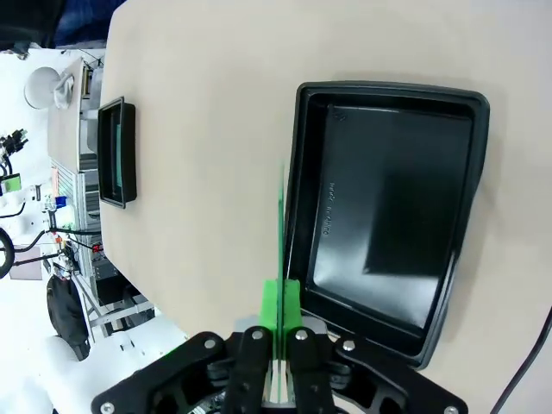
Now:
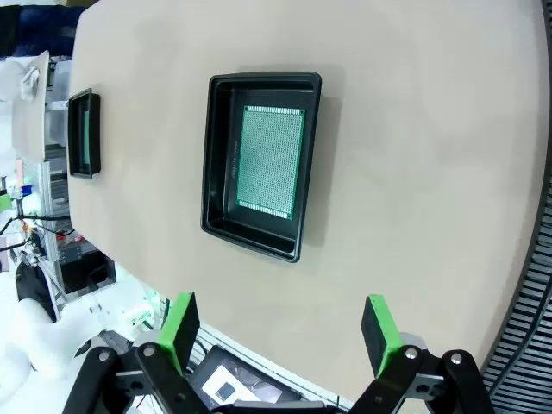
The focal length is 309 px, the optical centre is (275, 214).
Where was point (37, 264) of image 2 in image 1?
[70, 278]
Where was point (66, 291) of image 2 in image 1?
[101, 304]
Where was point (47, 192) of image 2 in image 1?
[82, 206]
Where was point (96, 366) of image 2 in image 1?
on the gripper
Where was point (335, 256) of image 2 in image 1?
[469, 355]
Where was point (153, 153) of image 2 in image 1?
[203, 185]
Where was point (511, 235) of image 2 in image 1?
out of view
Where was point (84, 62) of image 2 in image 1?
[116, 67]
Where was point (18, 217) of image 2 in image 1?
[51, 230]
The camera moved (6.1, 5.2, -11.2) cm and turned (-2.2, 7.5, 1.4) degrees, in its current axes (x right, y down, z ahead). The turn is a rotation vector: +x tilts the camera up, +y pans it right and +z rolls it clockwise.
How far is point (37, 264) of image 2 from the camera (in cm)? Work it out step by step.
In image 1: (70, 278)
Lens distortion: too large to triangulate
Depth: about 150.5 cm
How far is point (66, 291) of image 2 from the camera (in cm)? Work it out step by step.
In image 1: (101, 304)
Lens distortion: too large to triangulate
Depth: about 220.8 cm
